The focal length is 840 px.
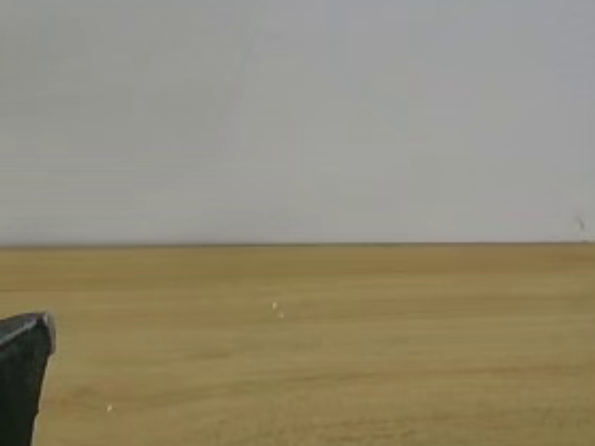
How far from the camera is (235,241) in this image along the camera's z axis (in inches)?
13.54

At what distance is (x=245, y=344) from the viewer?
0.871 ft

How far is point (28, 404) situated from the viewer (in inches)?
3.57

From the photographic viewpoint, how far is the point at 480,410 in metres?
0.27

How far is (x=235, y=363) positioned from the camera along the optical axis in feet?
0.84

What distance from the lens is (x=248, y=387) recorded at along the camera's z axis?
249 mm

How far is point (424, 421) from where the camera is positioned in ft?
0.84

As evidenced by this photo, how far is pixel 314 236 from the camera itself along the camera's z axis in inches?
14.13
